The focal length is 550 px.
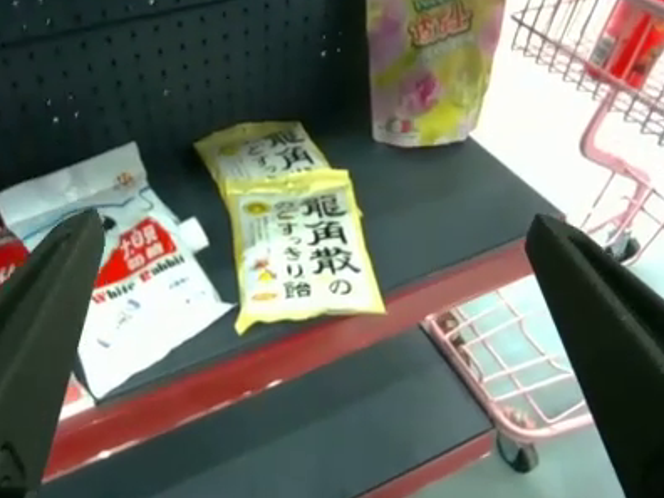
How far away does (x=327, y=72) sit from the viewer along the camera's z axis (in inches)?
27.01

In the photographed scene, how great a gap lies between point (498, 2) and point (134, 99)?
1.391 feet

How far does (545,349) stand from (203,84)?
2.851 ft

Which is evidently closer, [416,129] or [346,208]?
[346,208]

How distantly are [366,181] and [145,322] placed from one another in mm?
304

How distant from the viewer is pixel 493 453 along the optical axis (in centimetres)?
96.8

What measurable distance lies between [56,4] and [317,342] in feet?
1.28

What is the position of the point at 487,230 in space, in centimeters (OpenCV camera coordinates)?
(16.2, -1.9, 59.8)

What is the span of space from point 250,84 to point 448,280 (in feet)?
1.05

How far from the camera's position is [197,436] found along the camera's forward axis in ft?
2.65

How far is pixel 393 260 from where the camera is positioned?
55.4 cm

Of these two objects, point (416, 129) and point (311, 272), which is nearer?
point (311, 272)

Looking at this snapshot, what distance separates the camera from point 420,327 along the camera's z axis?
98.0 cm

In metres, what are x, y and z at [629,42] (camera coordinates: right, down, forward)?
(0.305, -0.213, 0.597)

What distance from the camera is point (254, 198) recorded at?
57.0 cm

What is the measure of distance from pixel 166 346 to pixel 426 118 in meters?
0.40

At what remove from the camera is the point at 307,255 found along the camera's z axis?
1.687 feet

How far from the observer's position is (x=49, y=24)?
48.5 centimetres

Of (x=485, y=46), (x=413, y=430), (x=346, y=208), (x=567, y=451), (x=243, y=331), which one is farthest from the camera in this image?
(x=567, y=451)

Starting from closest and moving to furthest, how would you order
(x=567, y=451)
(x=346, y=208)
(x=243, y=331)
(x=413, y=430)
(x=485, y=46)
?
(x=243, y=331)
(x=346, y=208)
(x=485, y=46)
(x=413, y=430)
(x=567, y=451)

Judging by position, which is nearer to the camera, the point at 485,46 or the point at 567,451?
the point at 485,46

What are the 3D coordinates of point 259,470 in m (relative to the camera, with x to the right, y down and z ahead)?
(-0.108, 0.324, 0.788)

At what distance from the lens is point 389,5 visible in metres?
0.60
